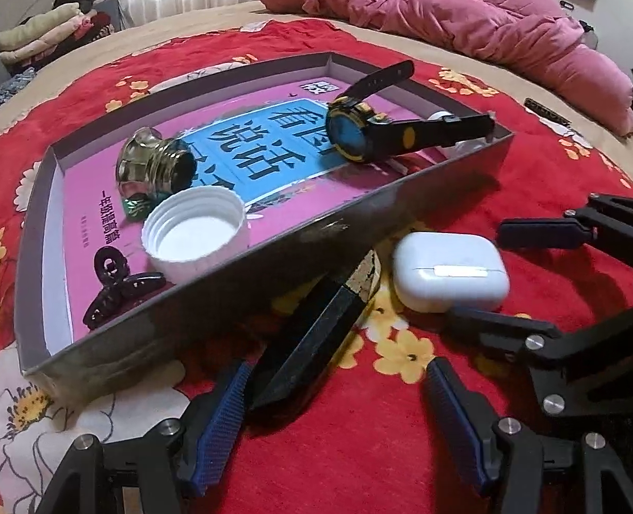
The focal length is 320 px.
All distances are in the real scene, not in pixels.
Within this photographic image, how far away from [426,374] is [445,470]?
0.133ft

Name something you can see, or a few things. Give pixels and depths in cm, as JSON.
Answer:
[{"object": "black hair clip", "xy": [118, 286], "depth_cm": 11.4}, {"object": "pink quilt", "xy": [449, 18], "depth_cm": 54.7}, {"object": "metal cap", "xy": [155, 167], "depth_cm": 14.5}, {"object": "white lid", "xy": [196, 234], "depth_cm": 14.3}, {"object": "grey tray", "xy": [294, 281], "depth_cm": 13.6}, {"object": "white earbud case", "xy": [449, 270], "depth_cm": 13.0}]

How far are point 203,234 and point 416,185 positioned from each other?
10.3 centimetres

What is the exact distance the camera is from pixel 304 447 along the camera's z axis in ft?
0.316

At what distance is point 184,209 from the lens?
14.8 centimetres

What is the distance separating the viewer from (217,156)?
0.199 m

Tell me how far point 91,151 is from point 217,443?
26.4 centimetres

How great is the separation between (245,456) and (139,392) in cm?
4.9

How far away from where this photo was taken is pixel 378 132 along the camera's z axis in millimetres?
163

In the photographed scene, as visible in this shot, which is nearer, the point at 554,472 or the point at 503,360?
the point at 554,472

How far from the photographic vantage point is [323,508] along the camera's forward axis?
79 millimetres

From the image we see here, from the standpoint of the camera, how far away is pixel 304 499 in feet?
0.268

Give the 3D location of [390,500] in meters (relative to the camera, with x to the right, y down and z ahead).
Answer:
(0.023, 0.080, 0.079)

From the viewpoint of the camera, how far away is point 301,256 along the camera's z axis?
4.94 inches

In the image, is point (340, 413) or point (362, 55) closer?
point (340, 413)

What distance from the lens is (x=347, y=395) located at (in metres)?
0.112

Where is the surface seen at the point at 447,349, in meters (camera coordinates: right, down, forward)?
(0.056, 0.039, 0.124)
